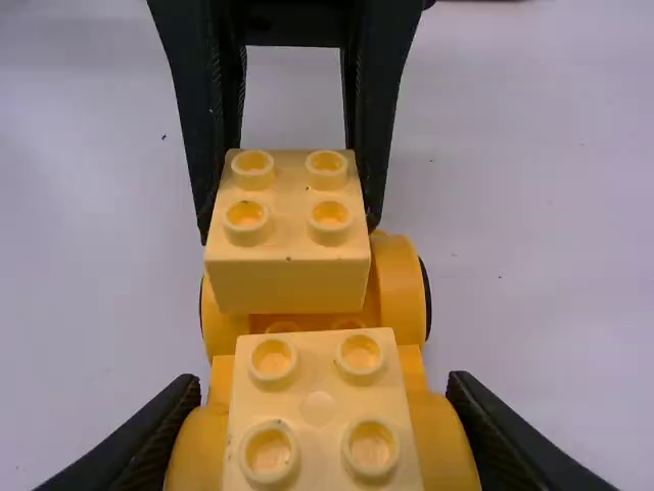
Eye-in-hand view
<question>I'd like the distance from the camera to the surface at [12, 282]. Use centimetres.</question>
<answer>About 14 cm</answer>
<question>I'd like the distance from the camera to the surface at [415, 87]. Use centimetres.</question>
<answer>About 25 cm</answer>
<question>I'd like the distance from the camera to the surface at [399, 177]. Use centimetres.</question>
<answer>About 18 cm</answer>
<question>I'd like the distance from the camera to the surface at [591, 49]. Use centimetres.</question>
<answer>About 29 cm</answer>
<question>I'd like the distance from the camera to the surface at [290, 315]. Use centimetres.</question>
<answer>About 10 cm</answer>
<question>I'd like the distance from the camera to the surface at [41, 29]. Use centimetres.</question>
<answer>About 30 cm</answer>
